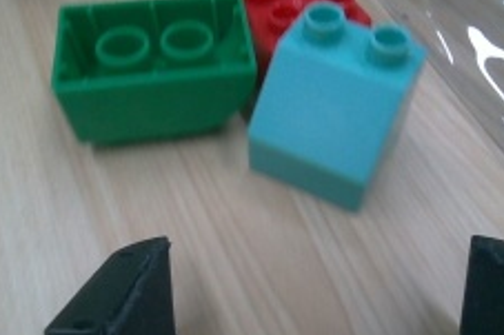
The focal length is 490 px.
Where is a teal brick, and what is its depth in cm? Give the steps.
Location: (345, 69)
Edge pixels: (300, 187), (361, 25)
Size in the image = √((361 − 300)² + (187 − 25)²) = 173 px
Actual size ≈ 4.0 cm
Distance = focal length × actual size / size in the image = 490 × 4.0 / 173 = 11.3 cm
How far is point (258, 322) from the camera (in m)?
0.11
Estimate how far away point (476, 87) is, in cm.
14.5
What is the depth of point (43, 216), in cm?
12.1
